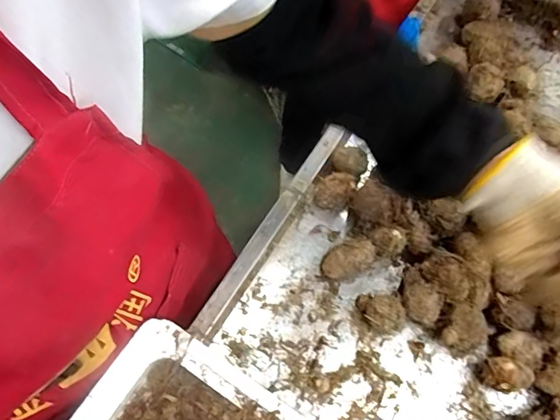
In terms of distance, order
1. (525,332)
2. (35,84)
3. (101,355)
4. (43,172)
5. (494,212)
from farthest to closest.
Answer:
1. (525,332)
2. (101,355)
3. (494,212)
4. (43,172)
5. (35,84)

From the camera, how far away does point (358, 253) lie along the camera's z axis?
1.614 ft

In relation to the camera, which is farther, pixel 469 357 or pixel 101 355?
pixel 469 357

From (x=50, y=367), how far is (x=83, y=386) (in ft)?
0.43

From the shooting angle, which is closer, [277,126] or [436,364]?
[436,364]

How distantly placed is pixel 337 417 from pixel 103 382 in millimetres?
229

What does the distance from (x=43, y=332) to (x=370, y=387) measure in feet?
1.10

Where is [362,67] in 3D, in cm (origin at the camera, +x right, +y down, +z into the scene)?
(6.0, -10.4, 34.0)

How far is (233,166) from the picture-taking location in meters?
1.49

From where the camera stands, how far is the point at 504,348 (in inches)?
18.56

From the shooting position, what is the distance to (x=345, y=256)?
49.6 cm

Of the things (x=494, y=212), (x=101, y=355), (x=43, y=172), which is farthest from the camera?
(x=101, y=355)

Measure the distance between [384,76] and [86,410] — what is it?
0.36 metres

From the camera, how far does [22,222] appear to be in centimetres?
22.8

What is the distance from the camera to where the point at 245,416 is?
0.40 metres

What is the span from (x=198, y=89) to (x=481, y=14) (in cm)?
103.7

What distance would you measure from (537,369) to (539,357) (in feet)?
0.04

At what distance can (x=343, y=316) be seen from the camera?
0.51 m

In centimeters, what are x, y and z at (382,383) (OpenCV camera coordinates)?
(10.6, 17.9, 48.0)

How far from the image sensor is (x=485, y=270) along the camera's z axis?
0.49 m

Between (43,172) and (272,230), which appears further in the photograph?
(272,230)

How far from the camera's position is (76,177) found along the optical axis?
239 mm

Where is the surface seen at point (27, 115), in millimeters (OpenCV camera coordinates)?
(-115, -43, 211)
